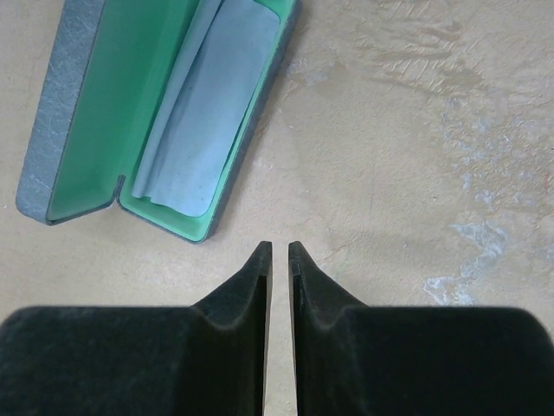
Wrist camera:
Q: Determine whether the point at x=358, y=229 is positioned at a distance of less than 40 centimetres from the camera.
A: yes
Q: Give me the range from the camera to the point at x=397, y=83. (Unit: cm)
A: 19.5
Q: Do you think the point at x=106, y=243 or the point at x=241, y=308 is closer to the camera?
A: point at x=241, y=308
